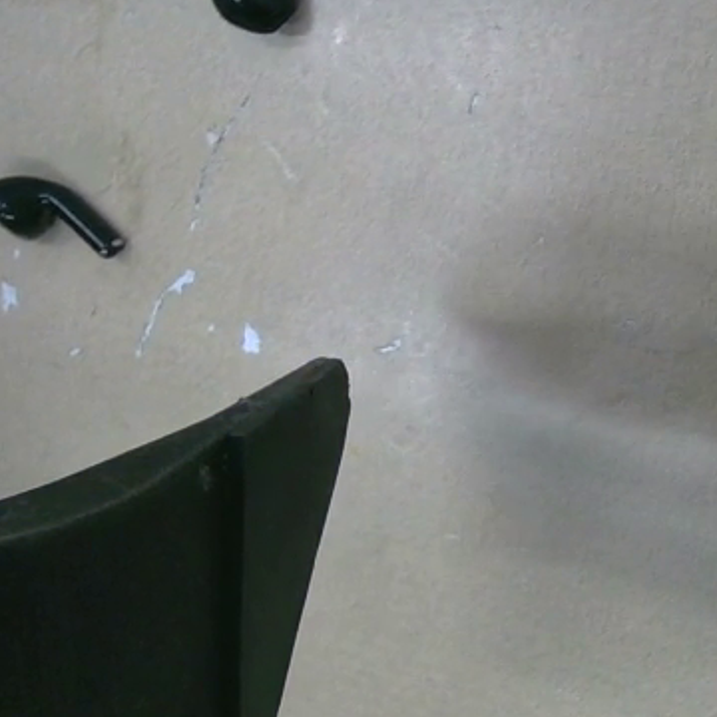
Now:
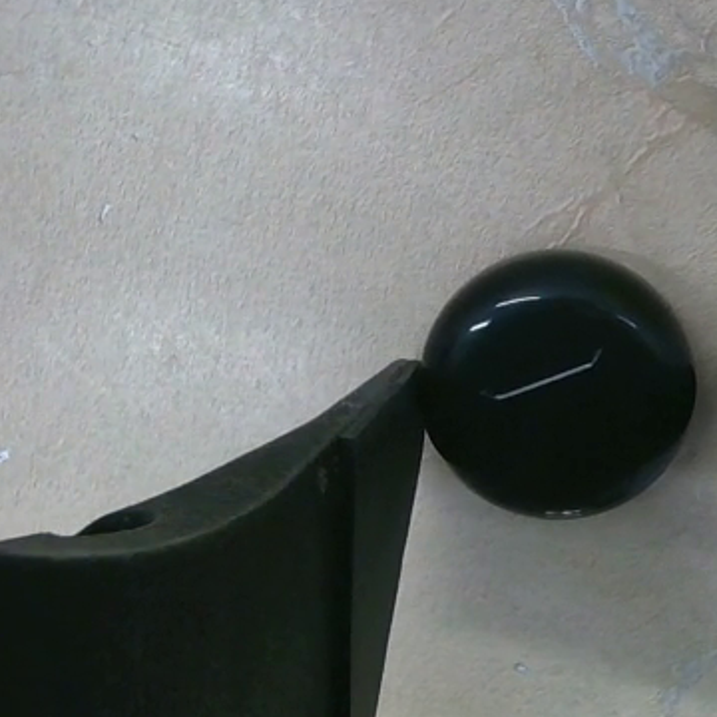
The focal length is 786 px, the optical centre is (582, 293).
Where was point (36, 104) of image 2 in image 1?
[411, 11]
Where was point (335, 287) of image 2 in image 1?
[692, 147]
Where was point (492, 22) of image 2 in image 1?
out of view
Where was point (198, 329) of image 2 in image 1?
[562, 206]
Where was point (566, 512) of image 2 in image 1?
out of view
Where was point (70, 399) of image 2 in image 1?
[450, 286]
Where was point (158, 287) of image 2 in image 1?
[524, 169]
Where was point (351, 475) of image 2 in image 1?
on the gripper
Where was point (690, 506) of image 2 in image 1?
out of view
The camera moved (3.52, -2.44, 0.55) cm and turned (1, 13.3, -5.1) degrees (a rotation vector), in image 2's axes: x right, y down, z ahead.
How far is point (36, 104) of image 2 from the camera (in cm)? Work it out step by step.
Match in image 1: (411, 11)
Lens distortion: too large to triangulate
Depth by eye: about 14.2 cm
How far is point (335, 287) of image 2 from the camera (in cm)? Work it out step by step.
Match in image 1: (692, 147)
Lens distortion: small
Corrected for the turn = (692, 147) rotated by (-1, -13.3, 5.1) degrees = (521, 164)
Disparity in x = 521 - 335 = 186 px
Pixels from centre = 521 - 582 = -61 px
Depth = (focal length * move right - pixels from centre * move ahead) / disparity = (786 * 3.52 - (-61) * 0.55) / 186 = (2766.72 - (-33.55)) / 186 = 2800.27 / 186 = 15.1 cm
